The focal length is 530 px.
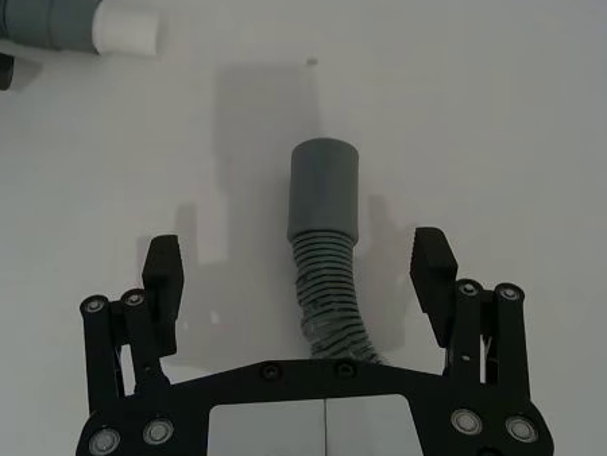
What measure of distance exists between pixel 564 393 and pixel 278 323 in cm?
12.5

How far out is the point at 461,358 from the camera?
0.14 metres

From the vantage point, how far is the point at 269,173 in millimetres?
253

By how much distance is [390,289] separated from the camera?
0.799 ft

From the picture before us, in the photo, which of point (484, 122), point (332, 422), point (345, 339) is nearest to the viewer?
point (332, 422)

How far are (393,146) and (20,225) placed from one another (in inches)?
7.10

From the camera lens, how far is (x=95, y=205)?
0.24 m

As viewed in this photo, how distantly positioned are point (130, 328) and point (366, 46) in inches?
7.54

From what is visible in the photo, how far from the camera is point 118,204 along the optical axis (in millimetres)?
245

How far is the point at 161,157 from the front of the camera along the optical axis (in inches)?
9.94

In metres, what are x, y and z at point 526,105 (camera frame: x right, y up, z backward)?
(0.110, 0.061, -0.266)

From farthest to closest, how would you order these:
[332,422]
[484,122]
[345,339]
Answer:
[484,122]
[345,339]
[332,422]

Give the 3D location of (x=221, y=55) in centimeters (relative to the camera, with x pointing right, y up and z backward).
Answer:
(-4.2, 8.9, -26.7)

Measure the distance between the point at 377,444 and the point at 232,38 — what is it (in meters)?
0.22

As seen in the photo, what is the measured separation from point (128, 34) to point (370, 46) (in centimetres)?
12.1

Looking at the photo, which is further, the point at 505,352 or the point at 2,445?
the point at 2,445

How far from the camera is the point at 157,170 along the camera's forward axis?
9.88 inches

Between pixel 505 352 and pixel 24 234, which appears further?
pixel 24 234

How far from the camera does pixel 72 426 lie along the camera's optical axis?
0.22 m

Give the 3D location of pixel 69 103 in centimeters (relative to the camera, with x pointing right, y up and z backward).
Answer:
(-11.8, 6.3, -25.7)

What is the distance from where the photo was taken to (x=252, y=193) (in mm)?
250

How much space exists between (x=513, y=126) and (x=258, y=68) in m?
0.13
